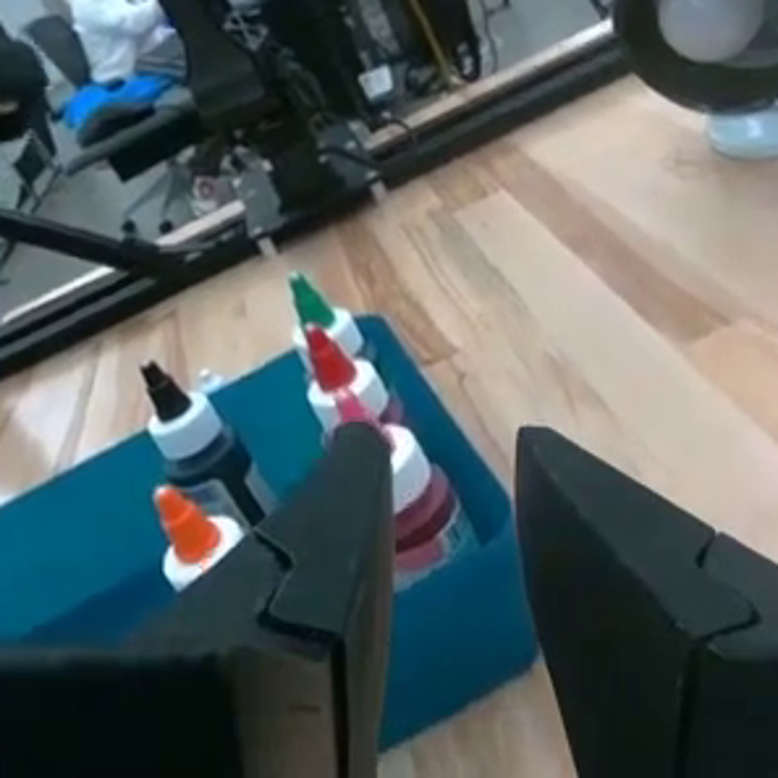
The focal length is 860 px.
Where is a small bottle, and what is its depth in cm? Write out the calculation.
Pixel: (208, 462)
Endpoints: (165, 472), (225, 425)
Size in pixels = sqrt((225 - 165)**2 + (472 - 425)**2) = 76 px
True size ~ 3.0 cm
Distance = focal length * true size / size in pixels = 860 * 3.0 / 76 = 33.9 cm
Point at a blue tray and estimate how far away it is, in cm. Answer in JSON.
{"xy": [40, 577], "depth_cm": 43.0}
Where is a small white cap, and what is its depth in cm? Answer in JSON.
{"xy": [365, 386], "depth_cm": 30.1}
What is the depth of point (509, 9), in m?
3.604
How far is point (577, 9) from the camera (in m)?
3.368
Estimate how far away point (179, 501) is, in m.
0.260
